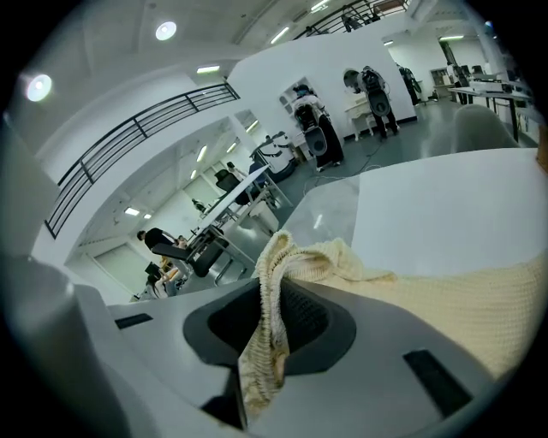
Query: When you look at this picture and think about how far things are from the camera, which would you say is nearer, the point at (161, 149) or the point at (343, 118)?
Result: point at (161, 149)
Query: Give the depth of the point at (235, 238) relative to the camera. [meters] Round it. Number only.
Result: 2.6
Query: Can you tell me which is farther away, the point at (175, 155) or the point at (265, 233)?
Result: point at (175, 155)
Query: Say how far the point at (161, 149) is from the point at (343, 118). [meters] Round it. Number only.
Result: 4.2
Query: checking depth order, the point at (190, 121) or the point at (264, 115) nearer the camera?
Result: point at (190, 121)
